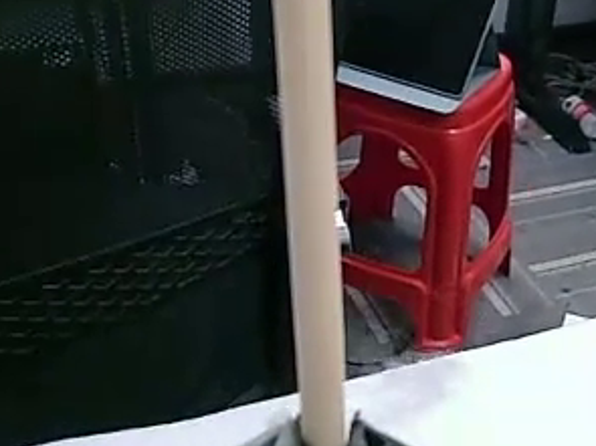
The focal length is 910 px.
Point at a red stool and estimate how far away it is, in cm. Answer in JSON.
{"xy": [443, 146], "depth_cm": 129.0}
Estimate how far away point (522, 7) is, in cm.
199.1
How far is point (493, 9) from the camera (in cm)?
127.2
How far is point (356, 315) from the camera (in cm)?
147.3
